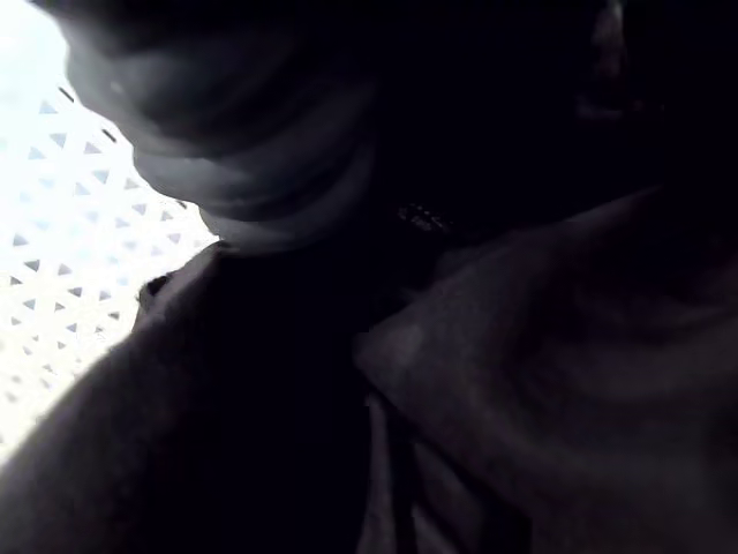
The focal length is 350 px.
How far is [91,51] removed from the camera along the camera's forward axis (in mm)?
68

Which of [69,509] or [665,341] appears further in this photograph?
[665,341]

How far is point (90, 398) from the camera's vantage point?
0.140 feet

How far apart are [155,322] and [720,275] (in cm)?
9.9

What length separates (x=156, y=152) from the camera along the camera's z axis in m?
0.064

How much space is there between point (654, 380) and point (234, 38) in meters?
0.080

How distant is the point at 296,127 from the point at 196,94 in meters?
0.016

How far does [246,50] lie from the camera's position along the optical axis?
0.047 m

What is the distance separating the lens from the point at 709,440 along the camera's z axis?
45mm

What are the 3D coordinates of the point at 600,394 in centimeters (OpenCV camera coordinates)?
(3.8, 1.6, 5.5)

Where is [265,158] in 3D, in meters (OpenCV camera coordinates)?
(-0.017, -0.024, 0.063)

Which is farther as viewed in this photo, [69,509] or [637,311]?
[637,311]

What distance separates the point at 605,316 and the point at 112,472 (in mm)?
78

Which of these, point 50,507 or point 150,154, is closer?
point 50,507

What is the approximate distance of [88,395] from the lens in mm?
43

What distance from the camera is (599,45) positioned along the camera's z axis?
85 millimetres

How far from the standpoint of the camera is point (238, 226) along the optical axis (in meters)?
0.070

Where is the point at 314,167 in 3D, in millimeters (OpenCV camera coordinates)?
(-8, -22, 63)

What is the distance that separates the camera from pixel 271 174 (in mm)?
64
